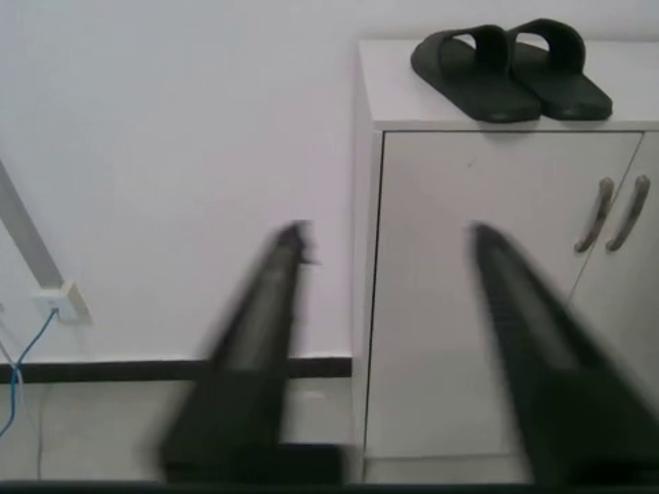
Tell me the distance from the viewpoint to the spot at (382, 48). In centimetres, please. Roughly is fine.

51 cm

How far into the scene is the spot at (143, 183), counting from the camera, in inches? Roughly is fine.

26 in

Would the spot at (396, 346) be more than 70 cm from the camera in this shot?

no

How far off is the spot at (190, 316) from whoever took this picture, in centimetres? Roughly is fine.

82 cm

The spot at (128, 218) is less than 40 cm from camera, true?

no

